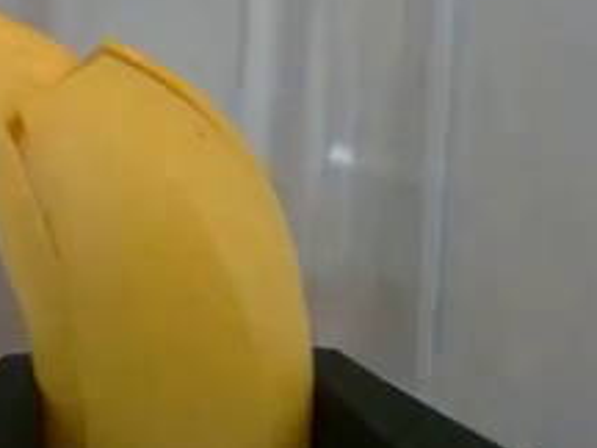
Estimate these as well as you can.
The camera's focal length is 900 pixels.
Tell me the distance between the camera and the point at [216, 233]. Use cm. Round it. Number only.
9
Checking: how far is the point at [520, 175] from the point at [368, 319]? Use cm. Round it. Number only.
3
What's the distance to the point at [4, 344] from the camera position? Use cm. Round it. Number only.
13
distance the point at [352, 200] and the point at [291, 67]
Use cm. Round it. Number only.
2
